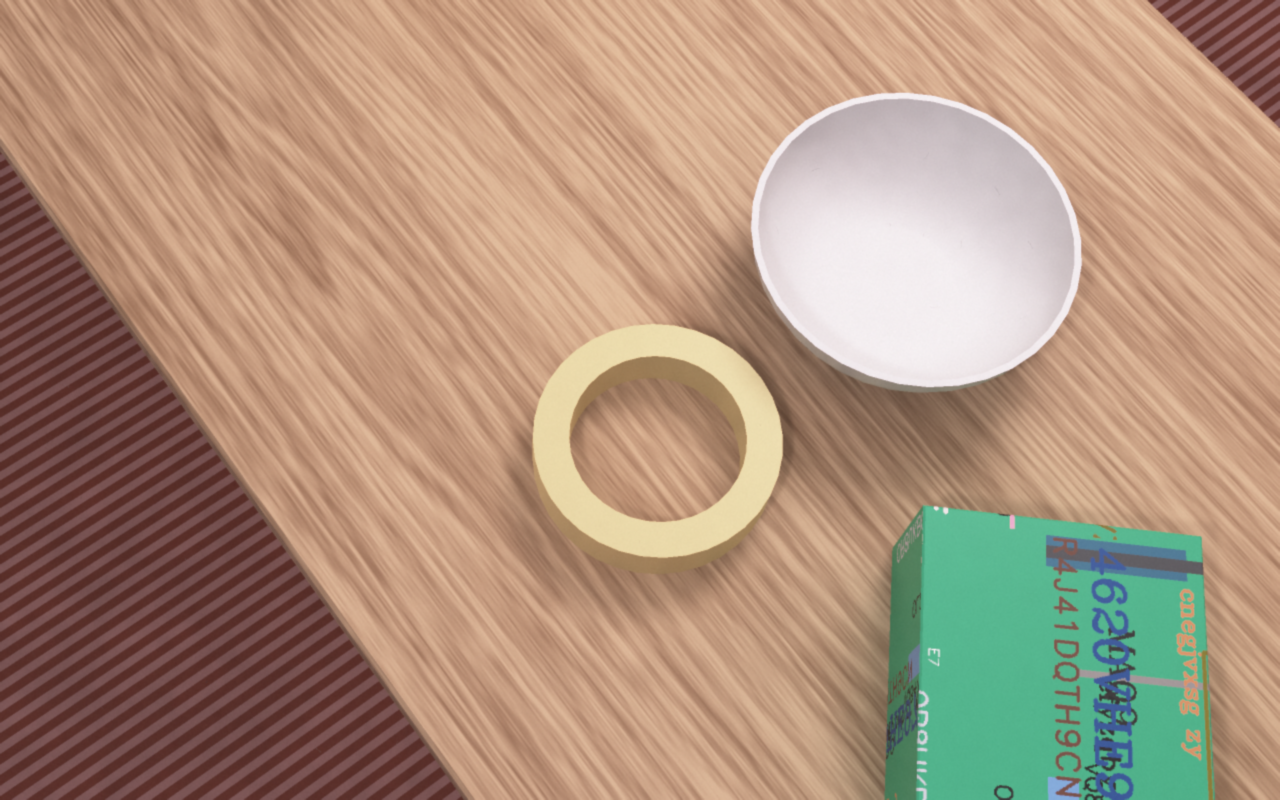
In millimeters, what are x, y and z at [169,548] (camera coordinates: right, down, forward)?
(-384, 121, 1273)

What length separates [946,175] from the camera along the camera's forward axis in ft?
2.401

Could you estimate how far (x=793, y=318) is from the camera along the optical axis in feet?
2.171

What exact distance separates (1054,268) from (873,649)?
190 millimetres

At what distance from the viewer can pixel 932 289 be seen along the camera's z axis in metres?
0.723

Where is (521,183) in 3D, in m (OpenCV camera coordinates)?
(-0.056, -0.102, 0.735)

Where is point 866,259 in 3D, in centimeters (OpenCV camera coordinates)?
(10.6, -6.6, 72.7)

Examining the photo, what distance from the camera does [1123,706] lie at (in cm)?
59.6

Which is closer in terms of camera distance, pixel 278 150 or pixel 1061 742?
pixel 1061 742

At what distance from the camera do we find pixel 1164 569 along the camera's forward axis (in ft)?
2.030

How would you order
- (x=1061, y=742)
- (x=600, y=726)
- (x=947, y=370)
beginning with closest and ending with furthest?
(x=1061, y=742) → (x=600, y=726) → (x=947, y=370)

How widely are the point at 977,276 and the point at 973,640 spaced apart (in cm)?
19.7

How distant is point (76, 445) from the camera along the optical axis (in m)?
1.302

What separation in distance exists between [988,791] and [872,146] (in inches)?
11.94

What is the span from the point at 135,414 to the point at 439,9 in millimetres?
668

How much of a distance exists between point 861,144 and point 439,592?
28.3 cm

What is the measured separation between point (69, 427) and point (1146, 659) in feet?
3.209

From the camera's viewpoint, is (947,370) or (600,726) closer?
(600,726)

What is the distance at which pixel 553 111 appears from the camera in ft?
2.466

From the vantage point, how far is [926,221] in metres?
0.736

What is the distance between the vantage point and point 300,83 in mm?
748

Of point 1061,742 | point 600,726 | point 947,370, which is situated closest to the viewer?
point 1061,742

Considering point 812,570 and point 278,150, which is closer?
point 812,570
